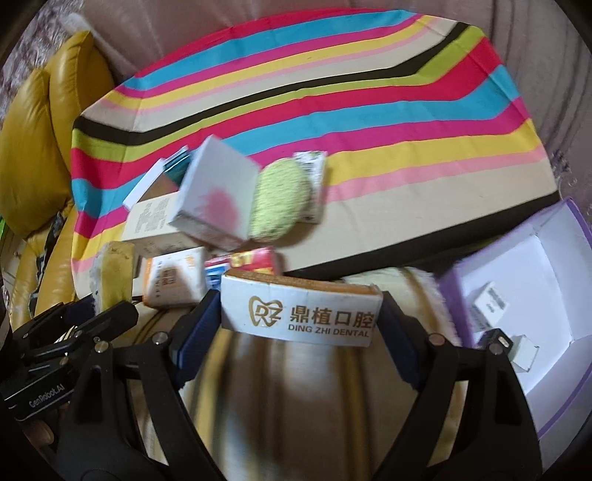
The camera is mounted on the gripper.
more distant: the spot at (x=357, y=278) or the spot at (x=367, y=287): the spot at (x=357, y=278)
the spot at (x=333, y=308) observed depth: 10 cm
the spot at (x=255, y=108) compared to the spot at (x=381, y=368), nearer: the spot at (x=381, y=368)
distance the spot at (x=357, y=278) to the spot at (x=206, y=129): 36 cm
the spot at (x=206, y=129) z-depth: 36 cm
the spot at (x=305, y=422) observed depth: 8 cm
dist the spot at (x=367, y=287) to the spot at (x=381, y=368): 5 cm
